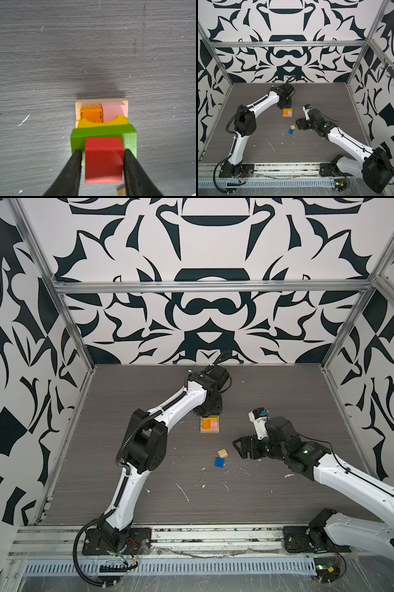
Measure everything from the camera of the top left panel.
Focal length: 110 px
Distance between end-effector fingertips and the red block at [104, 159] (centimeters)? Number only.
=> 1.3
